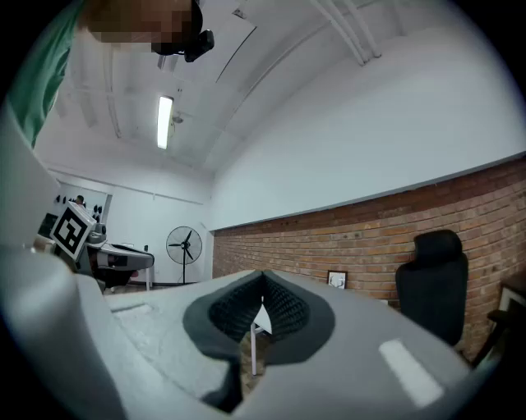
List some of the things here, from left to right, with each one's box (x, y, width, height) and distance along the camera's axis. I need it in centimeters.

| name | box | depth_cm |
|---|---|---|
| black standing fan | [166, 226, 36, 58] | 227.0 |
| framed picture | [327, 271, 21, 18] | 76.6 |

